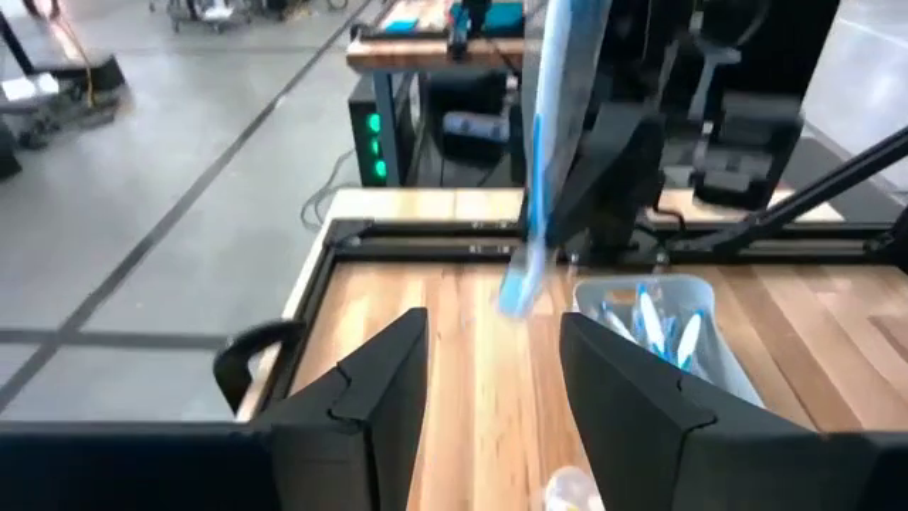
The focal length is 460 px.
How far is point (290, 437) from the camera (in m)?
0.036
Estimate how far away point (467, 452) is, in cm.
40.9
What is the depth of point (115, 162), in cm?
281.3
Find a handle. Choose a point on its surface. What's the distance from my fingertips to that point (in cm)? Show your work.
Where the fingertips would meet: at (500, 340), depth ≈ 11.0 cm
Handle: at (281, 331), depth ≈ 48.0 cm
Ahead = object depth - fingertip depth = 48.0 - 11.0 = 37.0 cm
Right of the fingertips ≈ -19.4 cm
Down from the fingertips ≈ 5.6 cm
Distance = √(ahead² + right² + down²) = √(37.0² + (-19.4)² + 5.6²) = 42.2 cm
